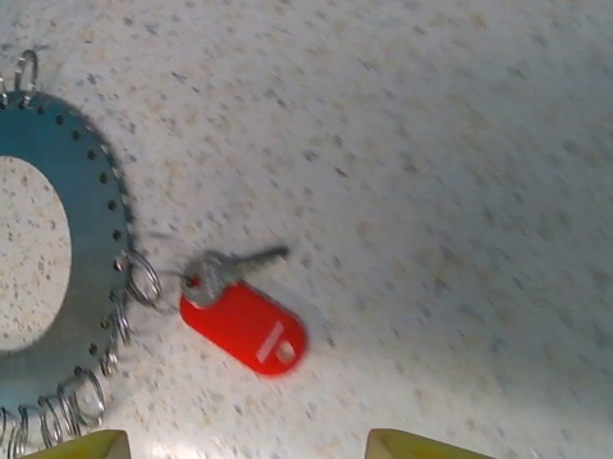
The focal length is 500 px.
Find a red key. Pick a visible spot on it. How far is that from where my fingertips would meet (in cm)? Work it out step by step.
Where the fingertips would meet: at (247, 455), depth ≈ 9.3 cm
Red key: at (245, 322), depth ≈ 16.8 cm
Ahead = object depth − fingertip depth = 16.8 − 9.3 = 7.5 cm
Right of the fingertips ≈ 0.0 cm
Down from the fingertips ≈ -1.7 cm
Distance = √(ahead² + right² + down²) = √(7.5² + 0.0² + (-1.7)²) = 7.7 cm
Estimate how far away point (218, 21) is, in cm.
17.8
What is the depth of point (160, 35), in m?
0.187
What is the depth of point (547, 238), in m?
0.137
